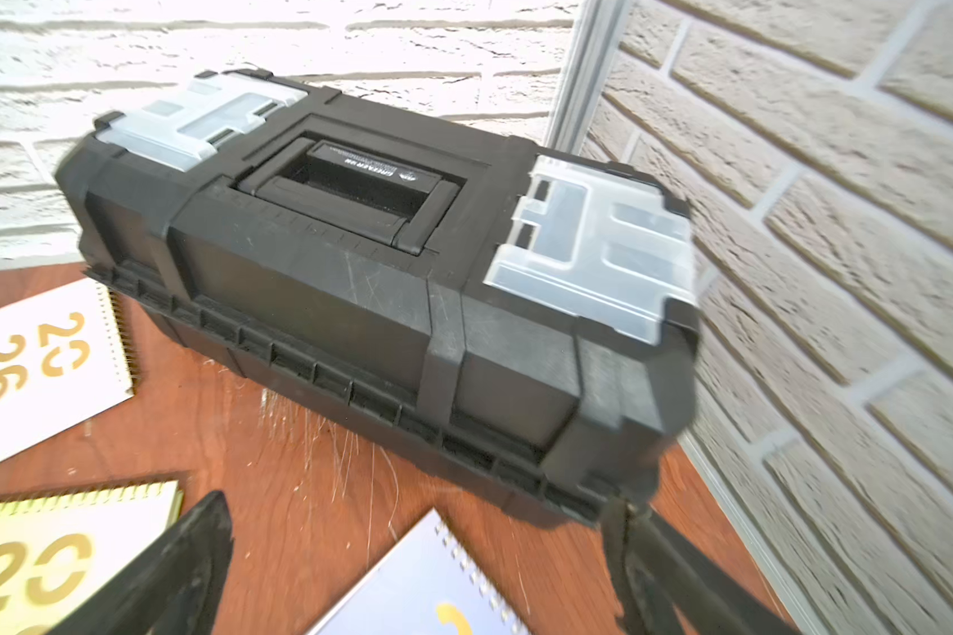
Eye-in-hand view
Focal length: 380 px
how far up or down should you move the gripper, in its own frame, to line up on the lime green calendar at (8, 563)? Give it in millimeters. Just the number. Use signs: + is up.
-171
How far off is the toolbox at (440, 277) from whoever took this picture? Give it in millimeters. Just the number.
191
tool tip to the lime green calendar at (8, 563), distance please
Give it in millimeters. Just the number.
334
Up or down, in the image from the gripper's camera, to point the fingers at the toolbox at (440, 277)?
up
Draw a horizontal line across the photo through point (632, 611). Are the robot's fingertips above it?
yes
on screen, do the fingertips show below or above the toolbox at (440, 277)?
below
